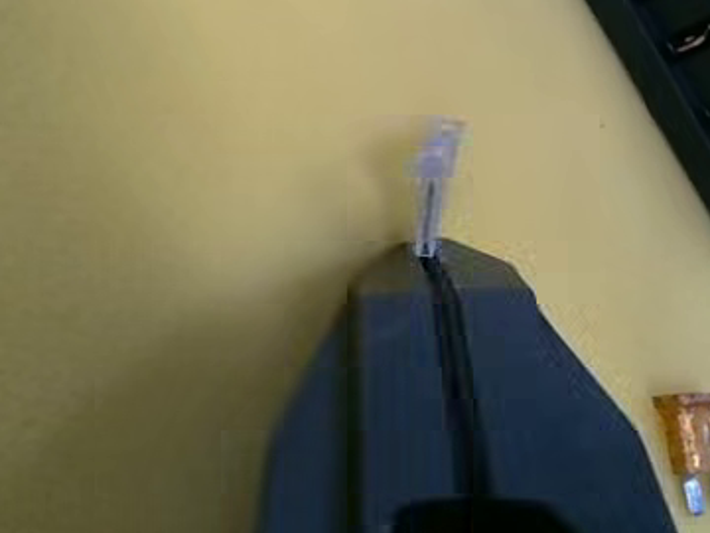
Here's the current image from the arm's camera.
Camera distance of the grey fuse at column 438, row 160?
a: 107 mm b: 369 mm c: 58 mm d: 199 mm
a

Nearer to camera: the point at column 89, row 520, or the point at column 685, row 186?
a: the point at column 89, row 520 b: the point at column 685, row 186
a

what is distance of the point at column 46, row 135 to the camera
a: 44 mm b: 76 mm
b

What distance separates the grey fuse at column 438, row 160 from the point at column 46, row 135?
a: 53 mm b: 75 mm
a

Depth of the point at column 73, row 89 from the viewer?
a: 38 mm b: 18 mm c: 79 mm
c

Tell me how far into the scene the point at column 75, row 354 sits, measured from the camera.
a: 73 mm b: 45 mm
a

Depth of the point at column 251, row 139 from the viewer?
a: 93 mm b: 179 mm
a

